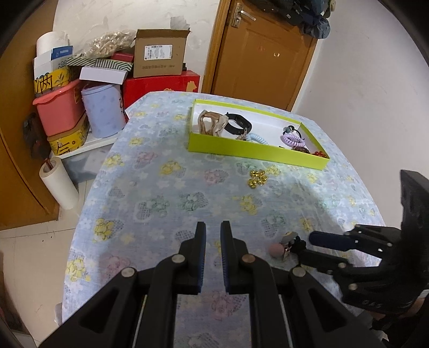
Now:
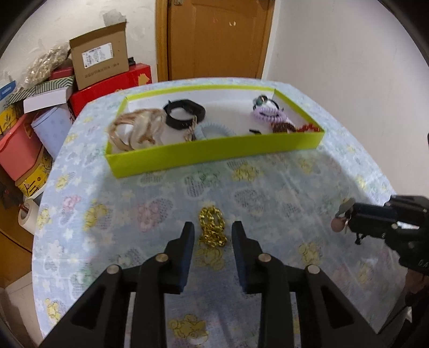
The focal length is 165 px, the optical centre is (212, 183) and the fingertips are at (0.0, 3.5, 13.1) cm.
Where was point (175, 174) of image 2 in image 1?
[230, 159]
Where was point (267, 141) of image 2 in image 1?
[290, 155]
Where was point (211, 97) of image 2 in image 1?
[255, 118]
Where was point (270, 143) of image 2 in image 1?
[291, 156]
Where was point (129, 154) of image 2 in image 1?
[207, 137]
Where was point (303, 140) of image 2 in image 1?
[313, 160]
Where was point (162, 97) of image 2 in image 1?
[221, 108]
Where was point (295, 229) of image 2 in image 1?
[299, 208]
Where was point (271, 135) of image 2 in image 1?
[293, 151]
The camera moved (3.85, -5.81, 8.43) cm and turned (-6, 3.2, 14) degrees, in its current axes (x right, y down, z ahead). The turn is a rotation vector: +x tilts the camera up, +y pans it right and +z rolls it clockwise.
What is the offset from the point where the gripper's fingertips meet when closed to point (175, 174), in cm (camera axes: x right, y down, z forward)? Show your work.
Same point in image 1: (230, 159)
Lens distortion: small
Without the rotation = (230, 159) rotated by (6, -3.2, -14) degrees = (213, 139)
Parallax in x = 213 - 175 = 38 px
Pixels from centre = 213 - 212 = 1 px
Depth = (focal length × move right - pixels from centre × move ahead) / parallax = (165 × 3.85 - 1 × 8.43) / 38 = (635.25 - 8.43) / 38 = 626.82 / 38 = 16.5 cm
Right of the camera = (x - centre x) × depth / focal length = (175 - 212) × 16.5 / 165 = -3.7 cm
Down from the camera = (y - centre y) × depth / focal length = (174 - 183) × 16.5 / 165 = -0.9 cm
Offset = (right, down, depth) - fingertips = (-3.7, -0.9, 16.5) - (0.0, 3.5, 13.1) = (-3.7, -4.4, 3.4) cm
Between the fingers? no
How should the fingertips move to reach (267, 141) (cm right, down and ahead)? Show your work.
Same point in image 1: (290, 155)
Lens distortion: too large to triangulate
Depth by eye ≈ 17.3 cm
Right of the camera ≈ 6.3 cm
Down from the camera ≈ -4.8 cm
Offset = (right, down, depth) - fingertips = (6.3, -4.8, 17.3) - (0.0, 3.5, 13.1) = (6.3, -8.3, 4.2) cm
Between the fingers? no
